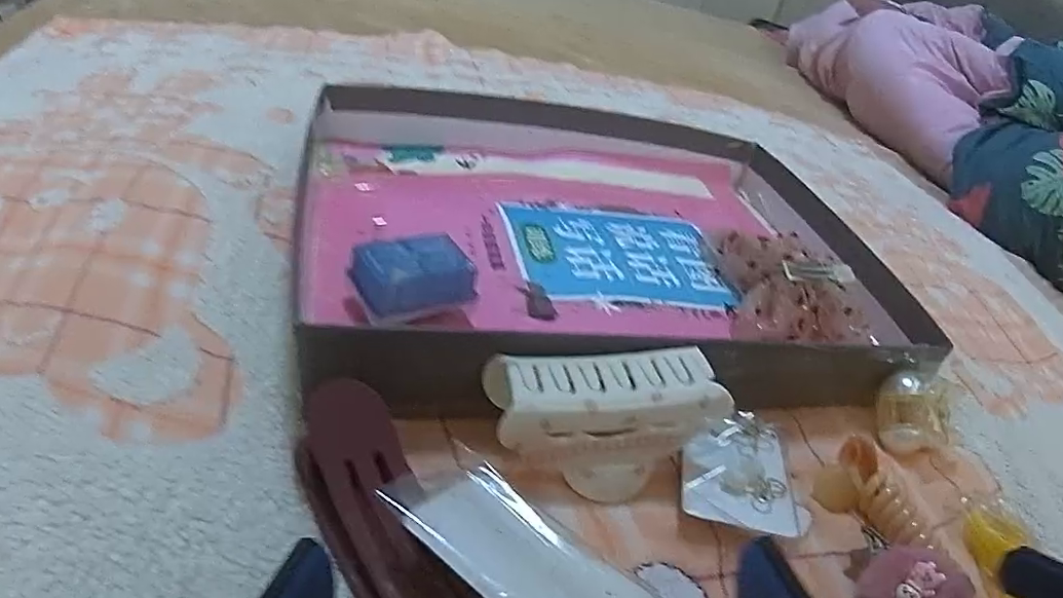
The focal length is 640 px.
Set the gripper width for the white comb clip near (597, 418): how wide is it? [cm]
~4.6 cm

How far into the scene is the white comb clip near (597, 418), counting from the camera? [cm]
~18.4 cm

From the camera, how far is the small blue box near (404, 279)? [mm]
~221 mm

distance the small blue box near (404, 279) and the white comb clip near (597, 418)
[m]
~0.088 m

